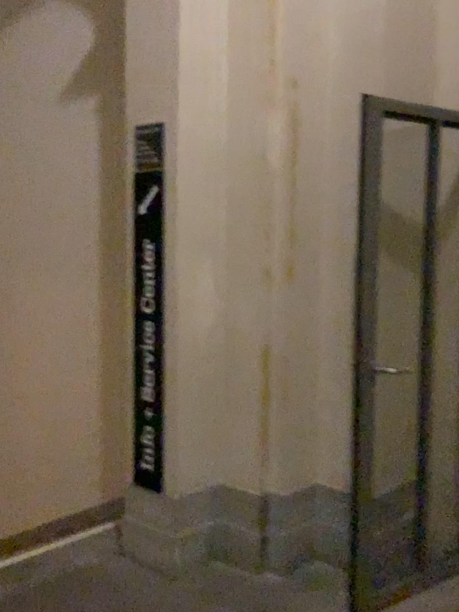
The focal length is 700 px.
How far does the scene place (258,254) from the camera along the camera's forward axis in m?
3.23

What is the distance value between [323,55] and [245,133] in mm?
496

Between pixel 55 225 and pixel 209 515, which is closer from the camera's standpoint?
pixel 209 515

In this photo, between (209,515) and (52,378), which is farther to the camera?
(52,378)

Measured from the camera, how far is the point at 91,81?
13.3 feet

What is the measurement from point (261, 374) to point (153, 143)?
46.2 inches

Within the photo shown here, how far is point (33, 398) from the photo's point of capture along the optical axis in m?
4.62

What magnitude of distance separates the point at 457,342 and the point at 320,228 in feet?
2.96

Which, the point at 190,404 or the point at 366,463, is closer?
the point at 366,463

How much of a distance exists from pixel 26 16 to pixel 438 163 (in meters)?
2.80

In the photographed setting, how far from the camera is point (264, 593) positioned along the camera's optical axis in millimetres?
3098

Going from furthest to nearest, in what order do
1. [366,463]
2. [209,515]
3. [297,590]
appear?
1. [209,515]
2. [297,590]
3. [366,463]

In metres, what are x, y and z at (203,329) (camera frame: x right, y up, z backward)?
(-0.13, -0.11, -3.31)

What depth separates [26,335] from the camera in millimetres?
4600

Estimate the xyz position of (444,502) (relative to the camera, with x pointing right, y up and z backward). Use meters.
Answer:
(1.06, -0.97, -3.47)

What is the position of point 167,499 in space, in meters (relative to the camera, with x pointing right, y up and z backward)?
(-0.30, -0.91, -3.32)

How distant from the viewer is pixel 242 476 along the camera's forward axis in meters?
3.37

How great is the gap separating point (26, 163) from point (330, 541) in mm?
2958

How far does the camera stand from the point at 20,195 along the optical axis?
4.57m

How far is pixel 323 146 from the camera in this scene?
319 cm

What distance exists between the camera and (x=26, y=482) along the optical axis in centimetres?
470

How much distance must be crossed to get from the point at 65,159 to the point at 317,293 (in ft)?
6.33

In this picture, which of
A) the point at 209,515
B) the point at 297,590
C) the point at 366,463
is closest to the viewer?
the point at 366,463
